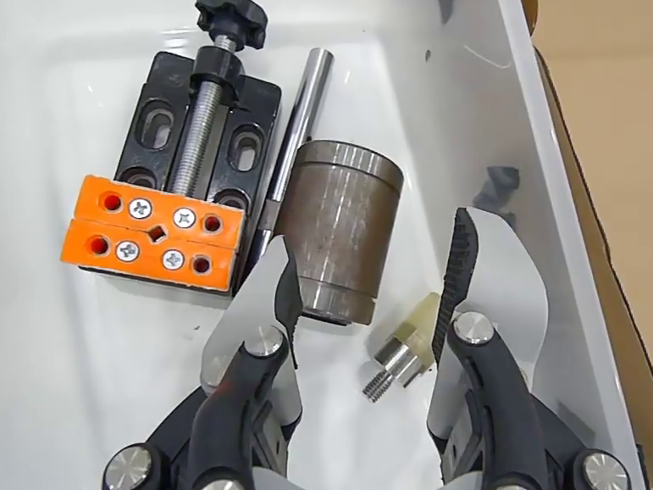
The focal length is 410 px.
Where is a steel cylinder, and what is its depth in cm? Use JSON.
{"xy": [342, 224], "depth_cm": 16.8}
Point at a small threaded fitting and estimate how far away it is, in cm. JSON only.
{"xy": [401, 359], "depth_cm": 19.4}
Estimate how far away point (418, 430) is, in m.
0.209
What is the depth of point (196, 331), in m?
0.191
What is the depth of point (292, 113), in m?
0.210
